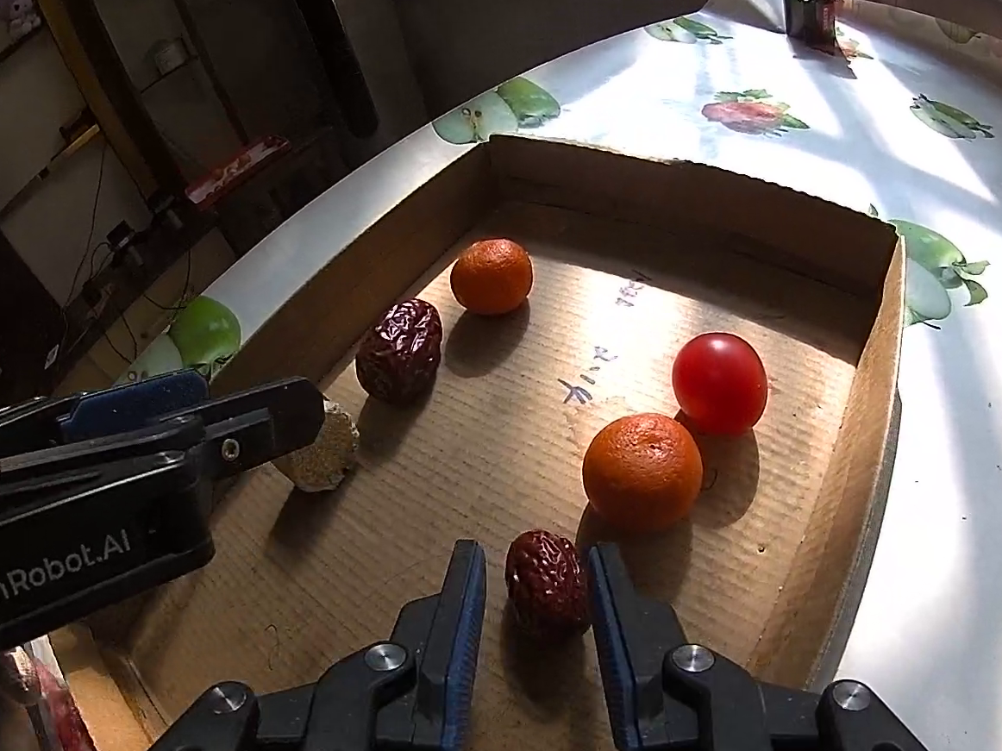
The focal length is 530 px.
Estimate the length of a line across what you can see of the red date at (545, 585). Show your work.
True size ~ 3.0 cm
Endpoints: (537, 529), (555, 643)
Size in the image = sqrt((555 - 537)**2 + (643 - 529)**2) = 115 px
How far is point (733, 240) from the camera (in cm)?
20.3
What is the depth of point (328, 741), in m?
0.058
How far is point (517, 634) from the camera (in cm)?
13.7
